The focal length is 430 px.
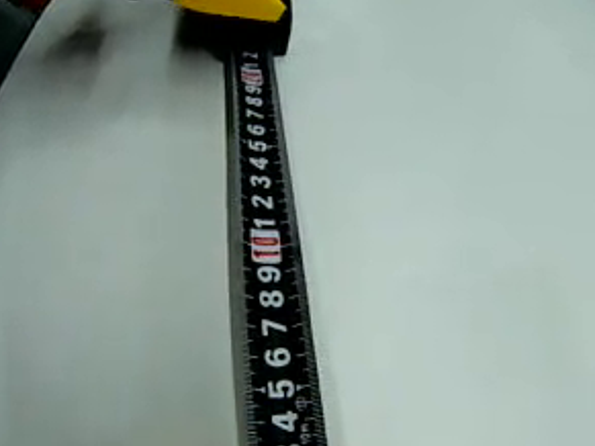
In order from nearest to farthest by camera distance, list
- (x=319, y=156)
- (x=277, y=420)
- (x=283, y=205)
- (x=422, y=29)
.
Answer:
1. (x=277, y=420)
2. (x=283, y=205)
3. (x=319, y=156)
4. (x=422, y=29)

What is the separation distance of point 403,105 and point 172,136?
111 millimetres

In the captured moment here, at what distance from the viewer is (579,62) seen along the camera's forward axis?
0.791 feet

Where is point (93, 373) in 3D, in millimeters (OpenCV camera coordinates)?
(-75, 52, 138)

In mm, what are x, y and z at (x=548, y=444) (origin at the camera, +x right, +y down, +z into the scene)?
(92, 76, 122)

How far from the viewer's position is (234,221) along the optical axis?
161mm

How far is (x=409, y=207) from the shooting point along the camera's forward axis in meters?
0.173

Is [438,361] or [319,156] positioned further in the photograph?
[319,156]

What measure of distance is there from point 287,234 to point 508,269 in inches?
3.50

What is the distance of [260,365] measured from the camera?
0.120m

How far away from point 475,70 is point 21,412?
0.276 meters

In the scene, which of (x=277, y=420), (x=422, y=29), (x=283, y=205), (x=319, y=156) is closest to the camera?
(x=277, y=420)

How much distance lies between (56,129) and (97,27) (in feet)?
0.346

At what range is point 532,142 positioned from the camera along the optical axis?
19.6cm

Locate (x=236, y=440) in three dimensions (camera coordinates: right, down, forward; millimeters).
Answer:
(-20, 70, 126)

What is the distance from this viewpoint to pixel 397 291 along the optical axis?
154 mm

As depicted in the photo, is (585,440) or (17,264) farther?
(17,264)

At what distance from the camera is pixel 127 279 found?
0.517 feet

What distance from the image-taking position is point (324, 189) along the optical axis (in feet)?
0.582

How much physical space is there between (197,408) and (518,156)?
0.589 ft

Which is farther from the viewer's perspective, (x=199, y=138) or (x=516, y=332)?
(x=199, y=138)

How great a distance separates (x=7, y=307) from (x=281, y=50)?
0.608 feet

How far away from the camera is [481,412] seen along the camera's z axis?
0.130m
